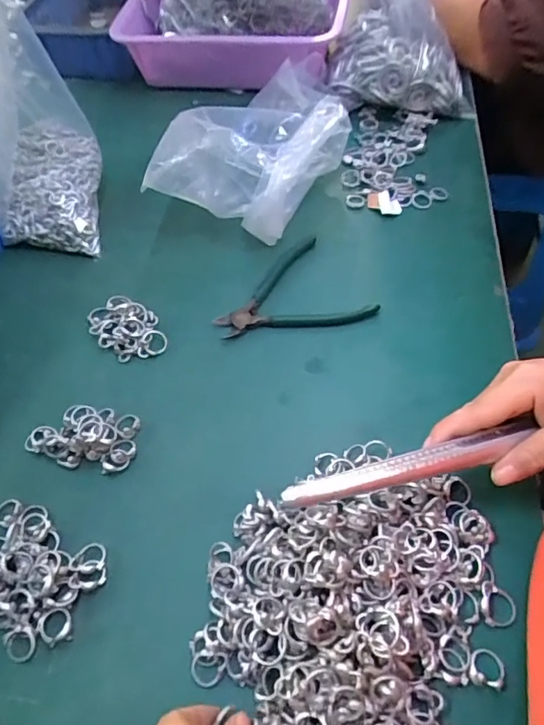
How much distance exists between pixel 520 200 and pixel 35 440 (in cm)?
87.6

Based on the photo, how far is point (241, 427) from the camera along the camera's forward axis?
0.423 metres

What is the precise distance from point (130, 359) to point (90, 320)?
64 mm

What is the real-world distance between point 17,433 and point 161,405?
0.406 ft

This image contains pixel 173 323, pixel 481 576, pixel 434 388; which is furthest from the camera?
pixel 173 323

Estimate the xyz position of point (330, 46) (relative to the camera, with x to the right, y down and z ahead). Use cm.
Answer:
(6.8, -36.6, 59.6)

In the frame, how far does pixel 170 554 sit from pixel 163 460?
0.239ft

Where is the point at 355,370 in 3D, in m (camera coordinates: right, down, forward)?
(0.074, 0.007, 0.454)

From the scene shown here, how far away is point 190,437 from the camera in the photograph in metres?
0.420

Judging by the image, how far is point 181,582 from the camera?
368mm

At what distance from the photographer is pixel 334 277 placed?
1.647 ft

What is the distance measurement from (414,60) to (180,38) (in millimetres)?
298

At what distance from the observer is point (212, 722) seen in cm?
29.8

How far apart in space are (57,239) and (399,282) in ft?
1.181

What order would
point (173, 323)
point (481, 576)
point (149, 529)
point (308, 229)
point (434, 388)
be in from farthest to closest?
1. point (308, 229)
2. point (173, 323)
3. point (434, 388)
4. point (149, 529)
5. point (481, 576)

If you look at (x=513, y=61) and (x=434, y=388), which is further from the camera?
(x=513, y=61)

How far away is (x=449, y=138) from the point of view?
59.6 centimetres

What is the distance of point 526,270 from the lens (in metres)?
1.050

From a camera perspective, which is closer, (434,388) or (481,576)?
(481,576)

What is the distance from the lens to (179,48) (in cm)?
66.7

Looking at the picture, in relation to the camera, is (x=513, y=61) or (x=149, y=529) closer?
(x=149, y=529)

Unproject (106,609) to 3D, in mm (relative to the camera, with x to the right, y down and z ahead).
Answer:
(-114, 170, 354)

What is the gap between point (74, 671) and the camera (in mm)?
335
